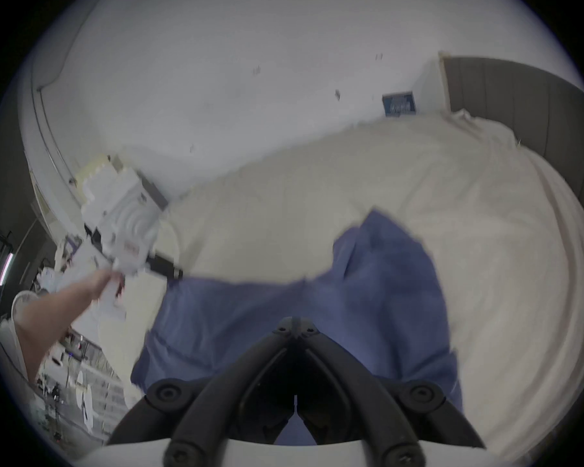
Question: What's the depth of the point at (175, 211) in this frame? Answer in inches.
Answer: 38.6 inches.

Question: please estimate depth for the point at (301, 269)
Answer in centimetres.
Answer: 31.2 centimetres.

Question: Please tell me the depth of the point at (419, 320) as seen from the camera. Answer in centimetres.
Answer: 16.6 centimetres.

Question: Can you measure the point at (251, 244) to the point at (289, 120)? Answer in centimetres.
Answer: 79.6 centimetres.

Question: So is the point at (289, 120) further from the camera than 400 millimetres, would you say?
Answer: Yes.

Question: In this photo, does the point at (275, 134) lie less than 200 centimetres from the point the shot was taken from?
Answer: Yes.

